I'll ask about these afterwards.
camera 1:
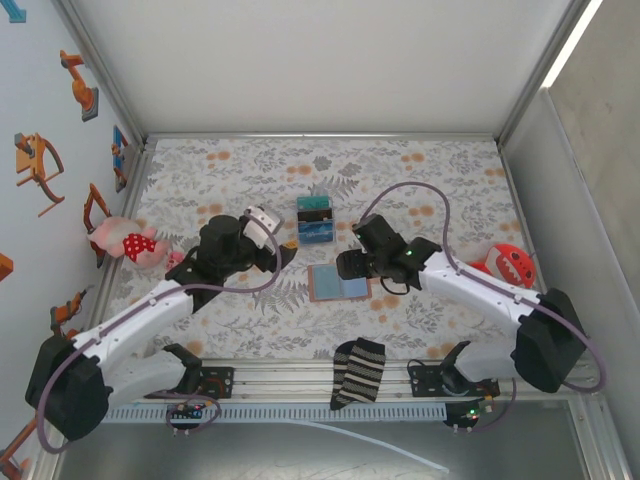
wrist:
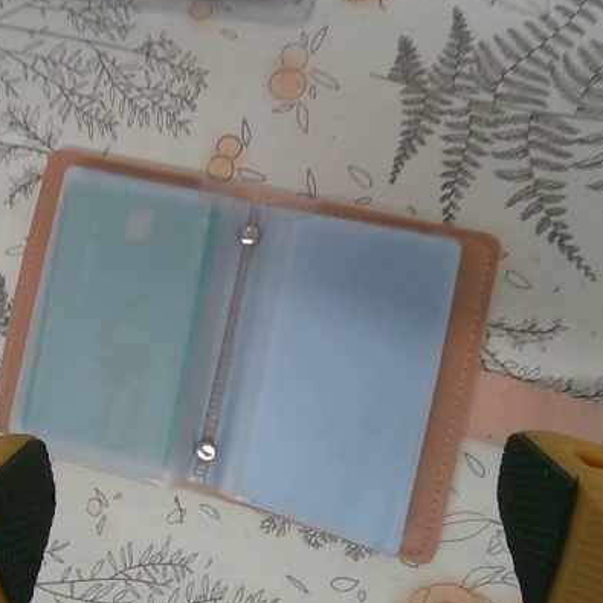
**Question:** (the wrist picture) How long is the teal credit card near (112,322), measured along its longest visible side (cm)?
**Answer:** About 9.7 cm.

